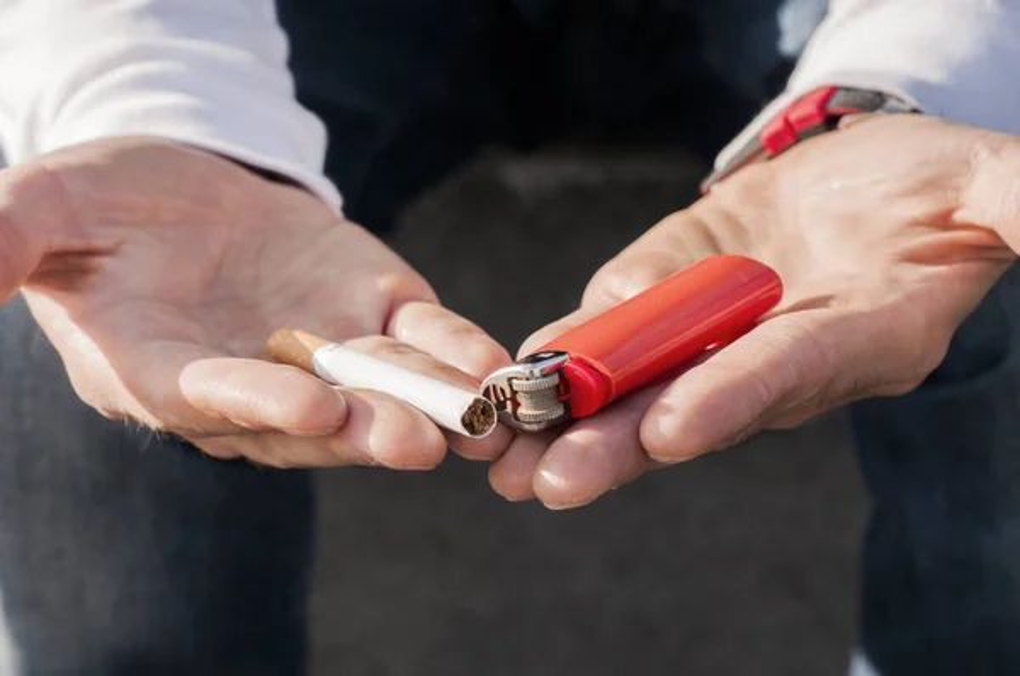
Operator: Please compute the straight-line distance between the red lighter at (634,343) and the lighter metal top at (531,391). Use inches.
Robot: 1.2 in
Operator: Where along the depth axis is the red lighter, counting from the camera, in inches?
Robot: 17.4 in
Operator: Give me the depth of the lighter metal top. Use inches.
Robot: 16.8 in
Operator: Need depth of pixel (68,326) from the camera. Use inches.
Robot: 18.7 in
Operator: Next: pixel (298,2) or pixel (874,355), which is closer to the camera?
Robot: pixel (874,355)
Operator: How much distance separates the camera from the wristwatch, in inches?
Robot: 21.2 in
